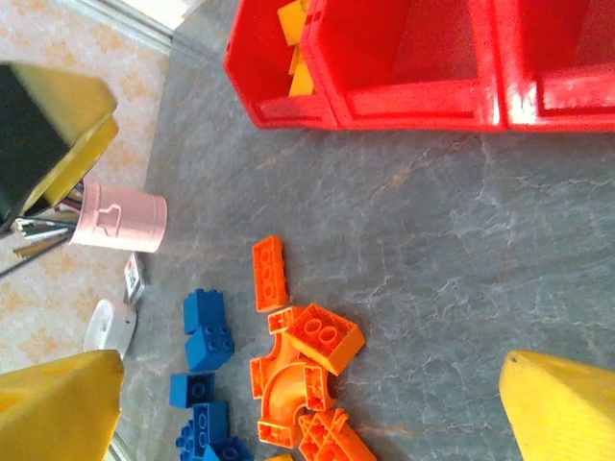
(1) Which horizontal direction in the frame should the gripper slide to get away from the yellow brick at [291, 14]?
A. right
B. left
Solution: A
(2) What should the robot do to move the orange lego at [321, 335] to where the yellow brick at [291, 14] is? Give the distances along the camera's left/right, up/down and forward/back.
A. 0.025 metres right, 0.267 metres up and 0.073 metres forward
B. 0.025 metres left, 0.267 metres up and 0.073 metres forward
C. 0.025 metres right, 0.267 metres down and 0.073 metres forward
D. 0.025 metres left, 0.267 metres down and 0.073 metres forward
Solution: B
